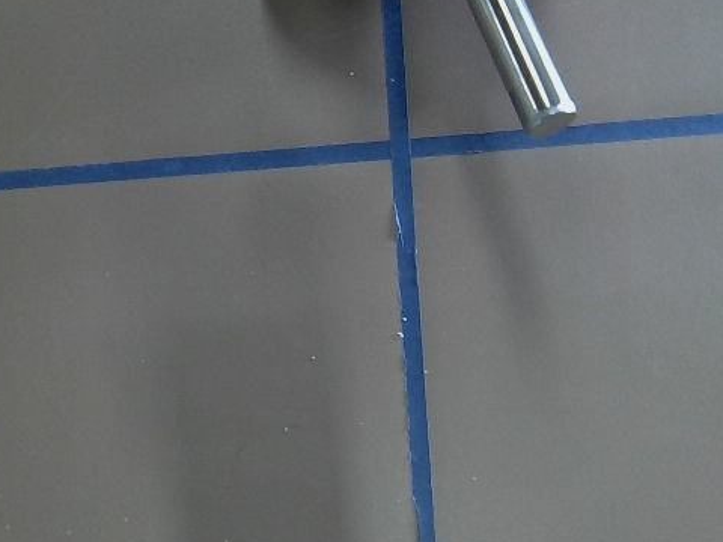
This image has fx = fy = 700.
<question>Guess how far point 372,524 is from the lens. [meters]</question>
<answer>It's roughly 0.35 m from the lens.</answer>
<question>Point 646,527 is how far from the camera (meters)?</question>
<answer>Roughly 0.34 m from the viewpoint.</answer>
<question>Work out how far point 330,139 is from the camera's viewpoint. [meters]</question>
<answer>I'd estimate 0.36 m.</answer>
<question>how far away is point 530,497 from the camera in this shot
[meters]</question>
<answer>0.35 m, roughly.</answer>
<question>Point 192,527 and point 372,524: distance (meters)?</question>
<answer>Somewhere around 0.09 m.</answer>
